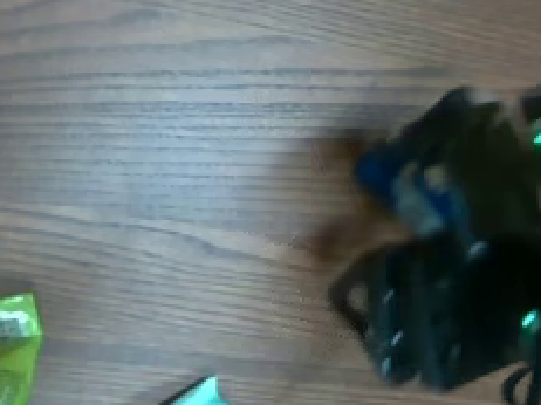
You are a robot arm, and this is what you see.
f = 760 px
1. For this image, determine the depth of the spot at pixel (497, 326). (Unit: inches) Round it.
about 13 inches
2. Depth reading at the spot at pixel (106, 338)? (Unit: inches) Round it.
about 17 inches
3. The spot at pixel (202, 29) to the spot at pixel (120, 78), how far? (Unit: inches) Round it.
about 2 inches
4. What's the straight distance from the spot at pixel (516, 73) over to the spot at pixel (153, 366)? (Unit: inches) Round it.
about 12 inches
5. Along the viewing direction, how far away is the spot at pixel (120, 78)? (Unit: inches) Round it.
about 17 inches
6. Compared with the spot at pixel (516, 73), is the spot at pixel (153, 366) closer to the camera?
yes
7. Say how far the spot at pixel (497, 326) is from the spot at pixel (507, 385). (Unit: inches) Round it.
about 7 inches
